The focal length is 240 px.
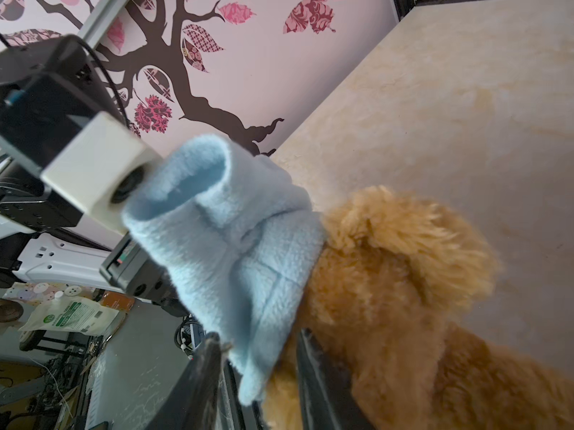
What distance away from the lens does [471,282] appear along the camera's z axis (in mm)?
95

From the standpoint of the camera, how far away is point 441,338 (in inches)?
4.55

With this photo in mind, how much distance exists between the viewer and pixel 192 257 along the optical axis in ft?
0.280

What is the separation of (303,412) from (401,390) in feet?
0.151

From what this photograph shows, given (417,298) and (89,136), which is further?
(417,298)

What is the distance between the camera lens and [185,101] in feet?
1.813

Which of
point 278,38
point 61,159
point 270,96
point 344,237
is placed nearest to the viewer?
point 61,159

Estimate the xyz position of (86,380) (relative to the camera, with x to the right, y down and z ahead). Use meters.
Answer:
(-0.567, 0.438, 0.632)

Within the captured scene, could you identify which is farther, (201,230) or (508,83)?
(508,83)

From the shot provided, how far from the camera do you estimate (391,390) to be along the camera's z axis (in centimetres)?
10.6

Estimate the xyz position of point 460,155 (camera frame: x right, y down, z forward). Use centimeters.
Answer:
(24.2, -8.0, 37.5)

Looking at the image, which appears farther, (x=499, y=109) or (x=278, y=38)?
(x=278, y=38)

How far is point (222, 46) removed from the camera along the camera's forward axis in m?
0.528

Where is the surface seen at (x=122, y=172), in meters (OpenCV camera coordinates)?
(-0.056, -0.013, 0.075)

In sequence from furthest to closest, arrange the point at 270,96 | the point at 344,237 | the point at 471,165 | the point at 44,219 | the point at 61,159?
the point at 270,96 > the point at 471,165 > the point at 44,219 > the point at 344,237 > the point at 61,159

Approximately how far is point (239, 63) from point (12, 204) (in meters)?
0.523

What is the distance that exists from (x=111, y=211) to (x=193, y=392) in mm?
63

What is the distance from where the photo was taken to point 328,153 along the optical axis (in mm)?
529

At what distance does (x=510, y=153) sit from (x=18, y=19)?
806mm

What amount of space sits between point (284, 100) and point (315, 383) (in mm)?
676

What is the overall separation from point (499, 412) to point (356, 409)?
99 mm

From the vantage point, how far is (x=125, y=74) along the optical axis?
471 mm

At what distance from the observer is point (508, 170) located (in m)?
0.335
